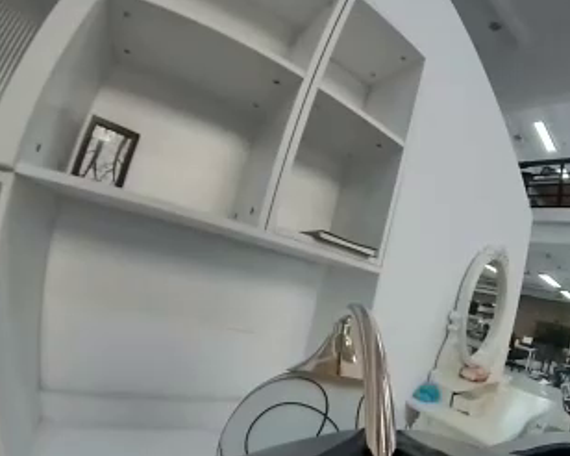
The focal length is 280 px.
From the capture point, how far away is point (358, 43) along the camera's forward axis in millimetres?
756

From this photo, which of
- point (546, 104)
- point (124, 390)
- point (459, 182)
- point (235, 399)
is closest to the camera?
point (124, 390)

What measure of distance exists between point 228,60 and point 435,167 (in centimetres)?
89.7

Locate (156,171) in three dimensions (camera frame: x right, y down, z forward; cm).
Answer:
(-29.6, -13.3, 66.9)

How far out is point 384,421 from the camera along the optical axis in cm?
7.8

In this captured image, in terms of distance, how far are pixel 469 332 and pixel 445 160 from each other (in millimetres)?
956

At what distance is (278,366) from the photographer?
2.480 feet

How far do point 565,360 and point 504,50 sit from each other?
21.945 feet

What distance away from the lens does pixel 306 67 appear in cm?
56.5

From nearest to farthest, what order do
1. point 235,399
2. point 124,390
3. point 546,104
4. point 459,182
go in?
point 124,390
point 235,399
point 459,182
point 546,104

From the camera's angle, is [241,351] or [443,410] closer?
[241,351]

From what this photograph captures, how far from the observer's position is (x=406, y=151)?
2.159 feet

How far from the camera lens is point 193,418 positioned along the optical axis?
25.48 inches

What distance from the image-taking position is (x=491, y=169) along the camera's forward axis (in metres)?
1.309

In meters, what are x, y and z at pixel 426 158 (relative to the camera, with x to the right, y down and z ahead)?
(0.551, -0.306, 1.047)

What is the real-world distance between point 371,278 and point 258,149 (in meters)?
0.401

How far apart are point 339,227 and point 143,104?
57.7 centimetres

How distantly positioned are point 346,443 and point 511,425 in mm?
1305

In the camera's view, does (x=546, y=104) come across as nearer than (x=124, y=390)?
No

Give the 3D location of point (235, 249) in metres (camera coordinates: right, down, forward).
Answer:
(-0.125, 0.052, 0.735)

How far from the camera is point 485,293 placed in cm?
133.5

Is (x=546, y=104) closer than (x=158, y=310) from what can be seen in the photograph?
No

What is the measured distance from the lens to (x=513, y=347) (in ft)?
15.021
